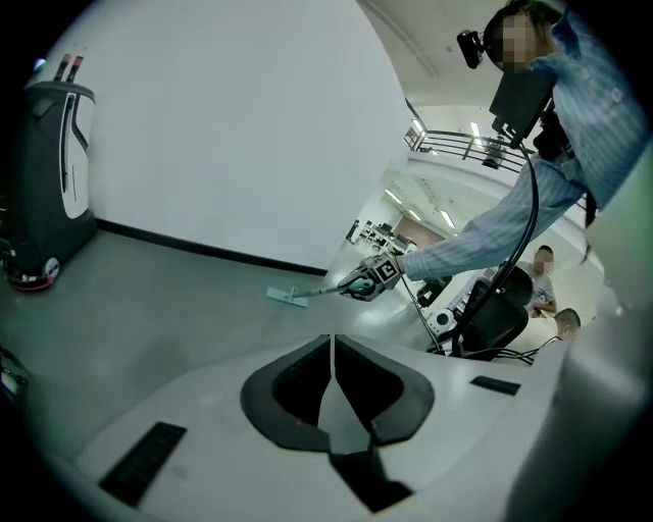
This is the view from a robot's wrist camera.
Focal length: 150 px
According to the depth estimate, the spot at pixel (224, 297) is 100.5 cm from the camera.
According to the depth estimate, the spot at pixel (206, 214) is 106.2 cm from the camera.
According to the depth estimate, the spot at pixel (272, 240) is 146.4 cm from the camera.
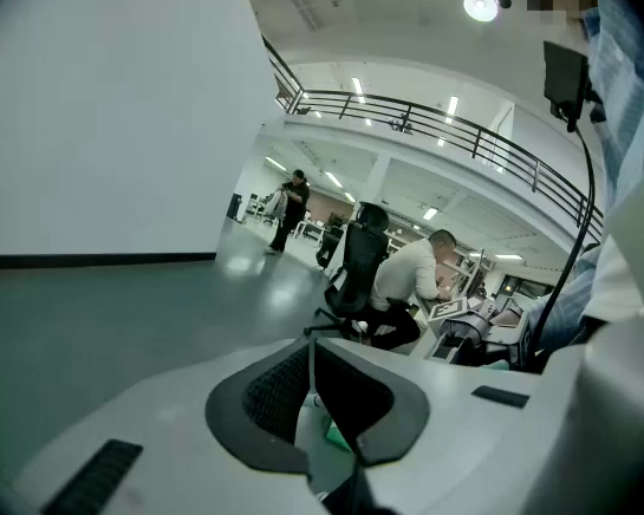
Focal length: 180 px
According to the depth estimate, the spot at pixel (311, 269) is 366.1 cm from the camera.
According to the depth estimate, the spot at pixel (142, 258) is 117.9 cm from the camera.
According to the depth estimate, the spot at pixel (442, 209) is 458.3 cm from the camera.
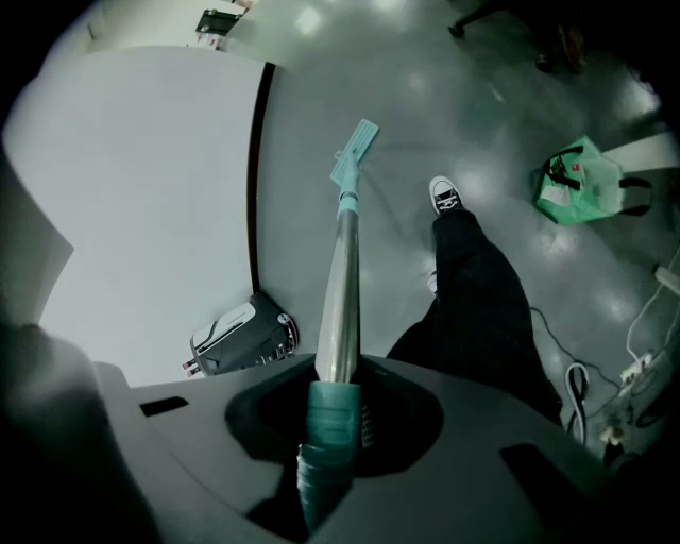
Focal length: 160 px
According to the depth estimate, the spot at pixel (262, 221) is 152.0 cm from the camera.
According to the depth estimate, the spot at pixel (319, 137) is 84.9 cm from the camera.
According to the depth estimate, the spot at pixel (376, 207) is 81.4 cm from the camera.
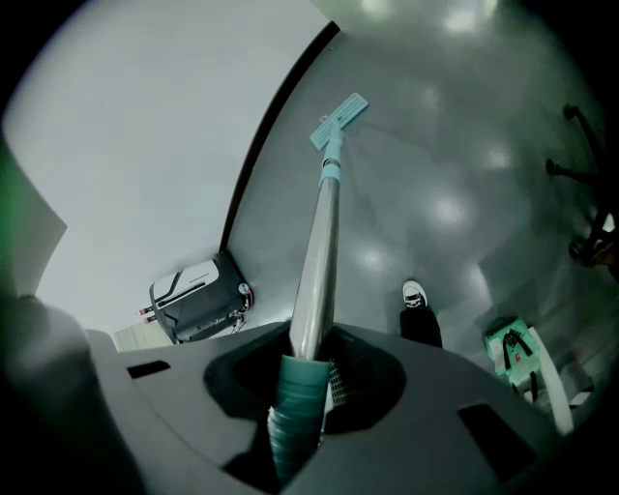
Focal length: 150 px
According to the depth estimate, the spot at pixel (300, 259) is 110.2 cm from the camera.
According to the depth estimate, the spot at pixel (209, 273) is 158.2 cm from the camera.
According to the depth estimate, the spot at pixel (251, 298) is 174.0 cm from the camera.
